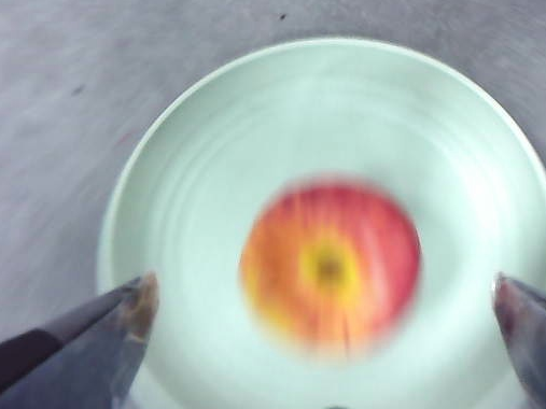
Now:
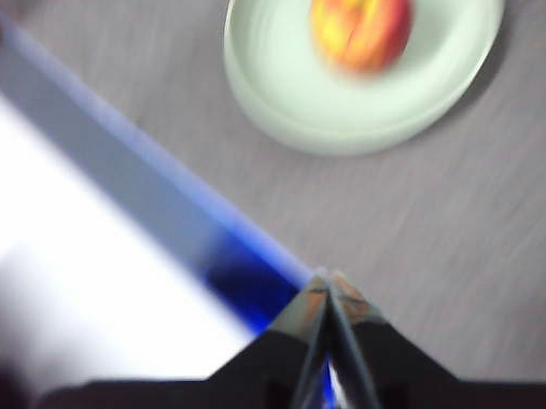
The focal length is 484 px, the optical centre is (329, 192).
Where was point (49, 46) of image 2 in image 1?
out of view
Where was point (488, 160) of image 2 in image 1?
out of view
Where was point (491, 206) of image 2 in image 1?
out of view
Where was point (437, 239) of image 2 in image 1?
out of view
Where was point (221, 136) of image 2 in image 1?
hidden
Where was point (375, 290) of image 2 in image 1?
out of view
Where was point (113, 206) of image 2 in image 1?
out of view
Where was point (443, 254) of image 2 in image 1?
out of view
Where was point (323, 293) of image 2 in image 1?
on the gripper
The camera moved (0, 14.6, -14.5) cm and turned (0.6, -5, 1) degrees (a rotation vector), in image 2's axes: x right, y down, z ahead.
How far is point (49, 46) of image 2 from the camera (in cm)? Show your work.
Match in image 1: out of view, so can't triangulate
Estimated depth: about 43.7 cm
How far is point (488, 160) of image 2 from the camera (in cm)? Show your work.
Match in image 1: out of view, so can't triangulate
Estimated depth: about 33.5 cm
